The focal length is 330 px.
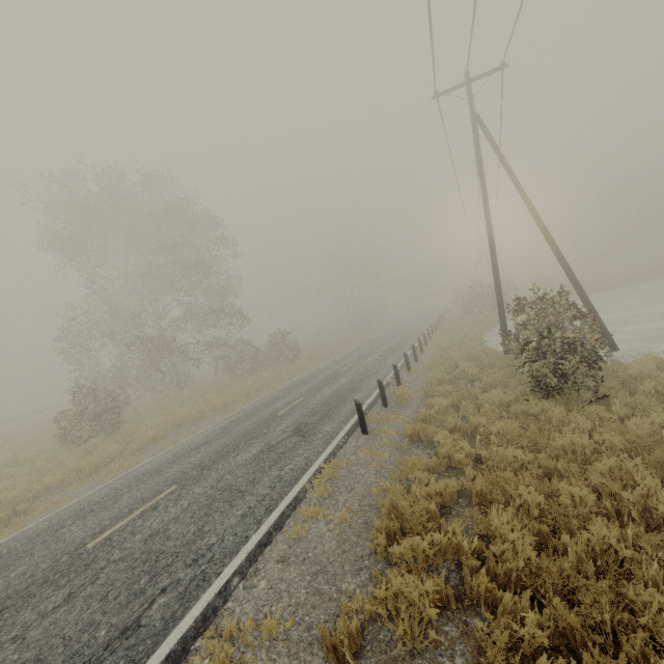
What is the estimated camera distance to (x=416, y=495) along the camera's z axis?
236 inches

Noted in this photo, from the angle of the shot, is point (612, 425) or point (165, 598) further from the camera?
point (612, 425)

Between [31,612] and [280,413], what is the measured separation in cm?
887

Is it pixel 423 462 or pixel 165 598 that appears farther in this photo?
pixel 423 462

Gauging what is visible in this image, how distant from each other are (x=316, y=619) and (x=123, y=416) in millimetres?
21734

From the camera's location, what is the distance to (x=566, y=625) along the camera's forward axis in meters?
3.29

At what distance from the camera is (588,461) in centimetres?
634

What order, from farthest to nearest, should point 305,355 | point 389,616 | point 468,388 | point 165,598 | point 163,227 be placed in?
1. point 305,355
2. point 163,227
3. point 468,388
4. point 165,598
5. point 389,616

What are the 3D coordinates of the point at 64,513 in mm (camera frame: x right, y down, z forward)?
(-7135, 4835, 8867)

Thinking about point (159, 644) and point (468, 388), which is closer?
point (159, 644)

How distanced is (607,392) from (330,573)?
330 inches

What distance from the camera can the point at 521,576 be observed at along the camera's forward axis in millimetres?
3803

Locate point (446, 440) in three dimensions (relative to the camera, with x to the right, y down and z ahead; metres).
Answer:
(2.61, 2.47, 7.55)

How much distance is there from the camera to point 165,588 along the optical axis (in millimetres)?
5070

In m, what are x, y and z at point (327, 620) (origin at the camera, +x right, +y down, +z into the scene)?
(-0.06, 3.60, 4.14)

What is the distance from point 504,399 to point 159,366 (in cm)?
2282

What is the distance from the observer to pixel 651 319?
17859 mm

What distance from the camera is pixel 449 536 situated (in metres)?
4.64

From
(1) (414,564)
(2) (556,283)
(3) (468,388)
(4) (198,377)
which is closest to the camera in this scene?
(1) (414,564)

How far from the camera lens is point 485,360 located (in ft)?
45.9

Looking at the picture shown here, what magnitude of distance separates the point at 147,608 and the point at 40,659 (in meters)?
1.23

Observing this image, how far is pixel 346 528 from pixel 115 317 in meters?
27.1
